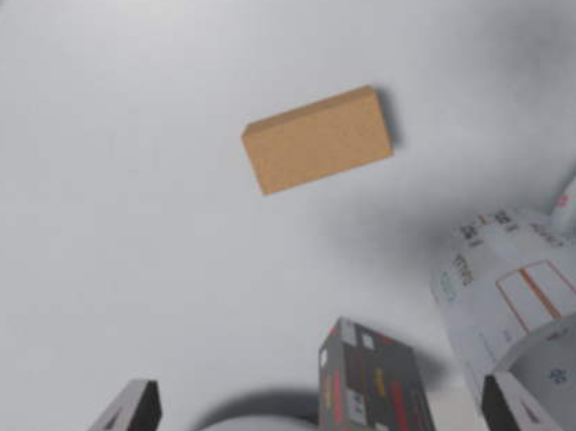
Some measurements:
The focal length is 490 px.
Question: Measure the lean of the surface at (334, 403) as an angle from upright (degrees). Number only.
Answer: 0

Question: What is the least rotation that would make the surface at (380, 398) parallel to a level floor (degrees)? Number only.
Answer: 90

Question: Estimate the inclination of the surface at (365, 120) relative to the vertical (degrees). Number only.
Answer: 90

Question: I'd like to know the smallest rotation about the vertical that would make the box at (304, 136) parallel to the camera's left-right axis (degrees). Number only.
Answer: 19

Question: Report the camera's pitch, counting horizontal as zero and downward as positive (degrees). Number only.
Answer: 65

